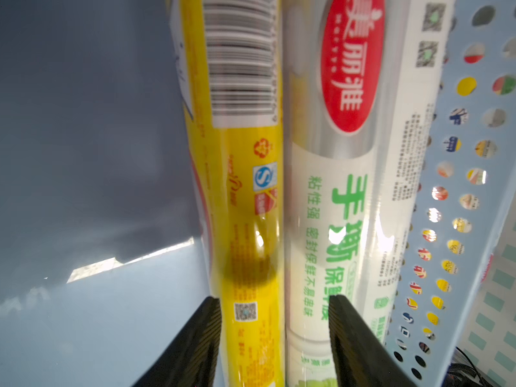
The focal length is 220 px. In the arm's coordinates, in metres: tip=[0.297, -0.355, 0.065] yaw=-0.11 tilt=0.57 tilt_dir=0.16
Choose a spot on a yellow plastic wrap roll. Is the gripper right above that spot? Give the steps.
Yellow plastic wrap roll: at (224, 33)
Where the gripper would land: (260, 296)
Offset right in the image ~ -0.011 m
Offset up in the image ~ 0.099 m
Image right, in the arm's axes = (cos(yaw), sin(yaw)) = (cos(-0.11), sin(-0.11)) = (0.994, -0.110)
Image up, in the arm's axes = (-sin(yaw), cos(yaw)) = (0.110, 0.994)
Move = offset right * image right + offset up * image up = -0.011 * (0.994, -0.110) + 0.099 * (0.110, 0.994) = (0.000, 0.100) m
Goal = tip + move = (0.297, -0.355) + (0.000, 0.100) = (0.297, -0.255) m
Length of the move = sqrt(0.000**2 + 0.100**2) = 0.100 m
Lined up (within 0.02 m)? 0.100 >= 0.02, so no
